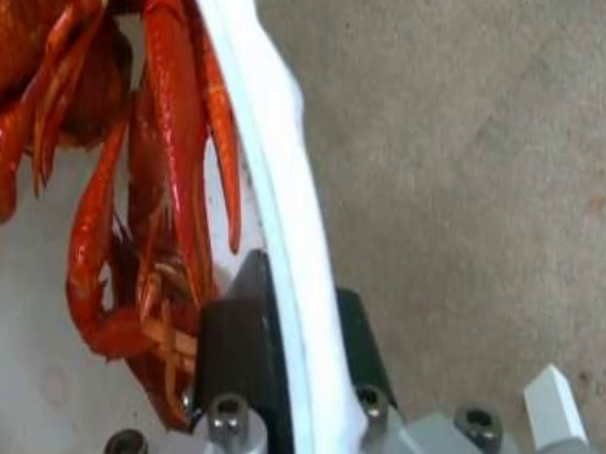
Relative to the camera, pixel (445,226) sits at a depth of 0.695 m.
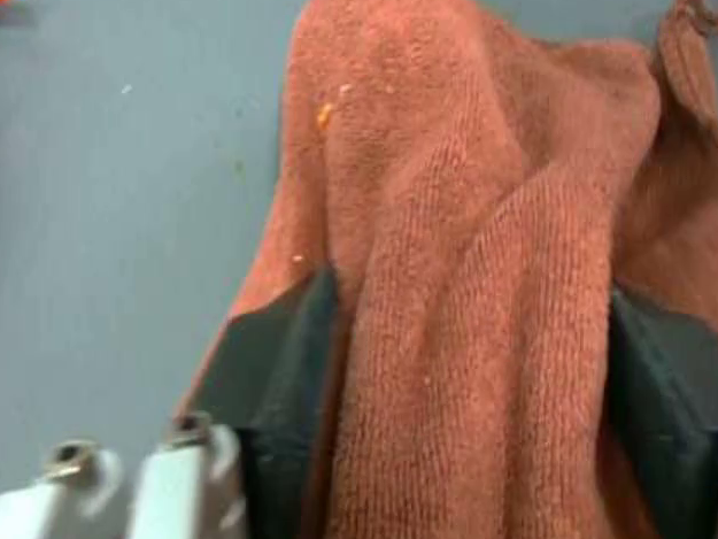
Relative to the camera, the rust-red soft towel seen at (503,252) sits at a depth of 0.100 m.
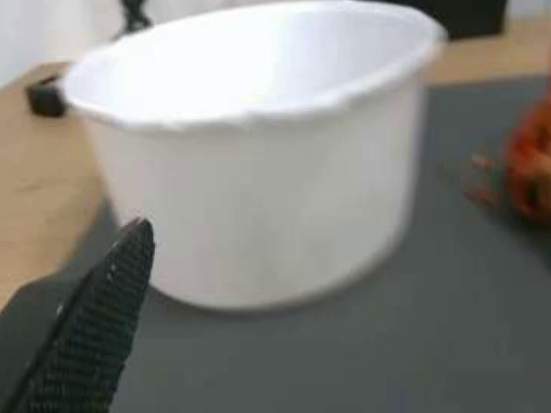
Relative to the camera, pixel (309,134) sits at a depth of 0.236 m.
